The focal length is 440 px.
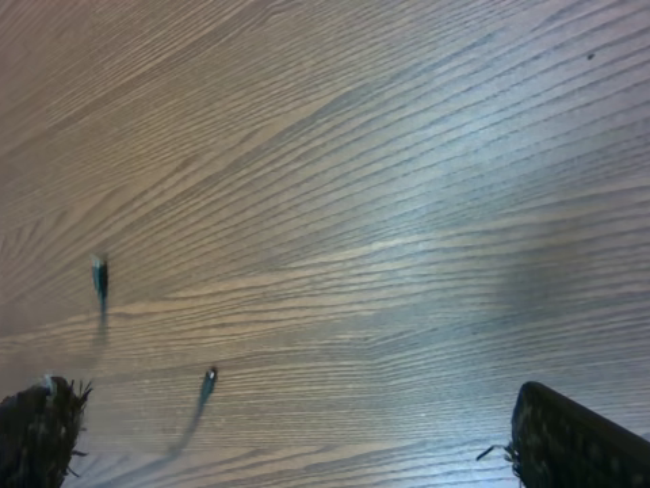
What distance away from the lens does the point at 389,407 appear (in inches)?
14.29

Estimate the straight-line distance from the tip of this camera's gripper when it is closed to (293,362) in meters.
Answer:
0.305

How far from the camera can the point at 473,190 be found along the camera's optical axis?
31.9 centimetres

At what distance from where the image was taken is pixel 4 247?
0.518 metres

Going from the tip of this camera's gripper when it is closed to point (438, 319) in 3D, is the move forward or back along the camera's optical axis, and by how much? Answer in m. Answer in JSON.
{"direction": "forward", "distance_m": 0.245}

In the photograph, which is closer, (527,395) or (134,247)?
(527,395)

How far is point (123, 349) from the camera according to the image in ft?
1.522

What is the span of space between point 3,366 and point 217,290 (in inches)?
14.34

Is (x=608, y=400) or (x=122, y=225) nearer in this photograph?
(x=608, y=400)

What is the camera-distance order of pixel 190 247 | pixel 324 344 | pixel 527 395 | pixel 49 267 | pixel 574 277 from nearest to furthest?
pixel 527 395 → pixel 574 277 → pixel 324 344 → pixel 190 247 → pixel 49 267

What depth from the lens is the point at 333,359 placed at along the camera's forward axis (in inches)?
14.77

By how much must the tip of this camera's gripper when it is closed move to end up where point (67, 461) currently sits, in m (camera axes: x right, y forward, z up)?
(-0.049, -0.006, -0.011)

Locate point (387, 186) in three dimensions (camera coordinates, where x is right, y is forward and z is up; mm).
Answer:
(48, 341, 44)

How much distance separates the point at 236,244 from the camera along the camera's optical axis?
0.396 meters

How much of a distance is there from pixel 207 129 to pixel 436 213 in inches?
8.45

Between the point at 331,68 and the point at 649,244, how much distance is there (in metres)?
0.251

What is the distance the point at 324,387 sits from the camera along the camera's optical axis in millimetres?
382

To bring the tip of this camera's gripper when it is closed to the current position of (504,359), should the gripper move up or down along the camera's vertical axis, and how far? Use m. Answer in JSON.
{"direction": "down", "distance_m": 0.050}

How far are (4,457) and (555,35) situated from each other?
1.129ft

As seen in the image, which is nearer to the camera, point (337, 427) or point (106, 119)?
point (337, 427)

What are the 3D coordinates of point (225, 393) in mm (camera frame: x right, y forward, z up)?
(-97, 421, -145)

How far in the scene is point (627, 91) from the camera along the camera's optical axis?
28.0 cm

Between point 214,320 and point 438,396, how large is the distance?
21.0cm

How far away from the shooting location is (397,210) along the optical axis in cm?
34.1

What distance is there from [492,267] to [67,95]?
17.76 inches

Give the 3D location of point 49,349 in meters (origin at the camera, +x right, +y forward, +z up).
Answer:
(-0.332, 0.509, -0.126)

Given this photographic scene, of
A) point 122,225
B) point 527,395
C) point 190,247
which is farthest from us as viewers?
point 122,225
